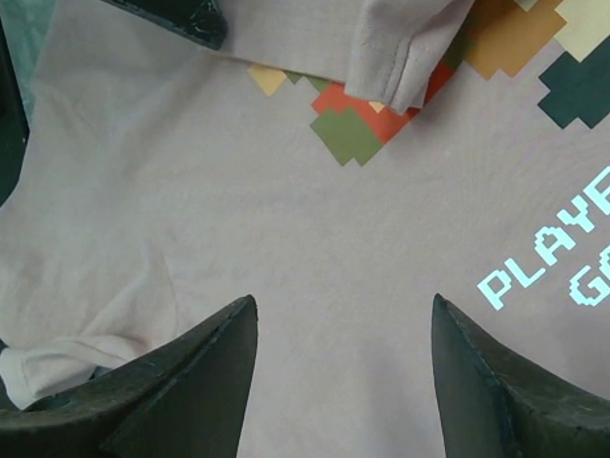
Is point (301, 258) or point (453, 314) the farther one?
point (301, 258)

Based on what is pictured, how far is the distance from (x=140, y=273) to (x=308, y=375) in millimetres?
123

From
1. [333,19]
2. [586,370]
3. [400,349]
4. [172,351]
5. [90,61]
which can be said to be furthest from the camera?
[90,61]

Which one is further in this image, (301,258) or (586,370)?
(301,258)

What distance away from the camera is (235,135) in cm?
27.1

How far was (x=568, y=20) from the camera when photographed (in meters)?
0.18

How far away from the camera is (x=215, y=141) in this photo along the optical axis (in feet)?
0.91

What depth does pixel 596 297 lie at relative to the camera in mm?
177

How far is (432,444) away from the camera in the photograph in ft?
0.69

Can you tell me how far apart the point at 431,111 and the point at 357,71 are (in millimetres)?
37

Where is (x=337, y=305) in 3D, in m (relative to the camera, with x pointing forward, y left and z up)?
(0.236, -0.015, -0.035)

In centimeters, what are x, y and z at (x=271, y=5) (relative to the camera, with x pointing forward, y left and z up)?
(26.0, 1.6, 10.9)

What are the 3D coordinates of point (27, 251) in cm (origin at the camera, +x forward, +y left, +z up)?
(35.1, 17.7, -1.5)

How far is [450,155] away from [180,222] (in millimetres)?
154

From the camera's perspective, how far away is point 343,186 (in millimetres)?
236

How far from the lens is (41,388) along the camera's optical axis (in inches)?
11.85

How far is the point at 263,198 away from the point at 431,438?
0.445 feet

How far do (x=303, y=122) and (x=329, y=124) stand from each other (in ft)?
0.05

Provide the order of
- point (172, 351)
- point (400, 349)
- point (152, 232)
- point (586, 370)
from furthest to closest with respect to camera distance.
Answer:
1. point (152, 232)
2. point (400, 349)
3. point (586, 370)
4. point (172, 351)

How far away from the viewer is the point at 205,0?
246 mm

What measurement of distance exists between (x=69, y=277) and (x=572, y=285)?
29.3 cm

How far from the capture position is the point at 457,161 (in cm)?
20.6

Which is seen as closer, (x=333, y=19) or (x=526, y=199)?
(x=526, y=199)
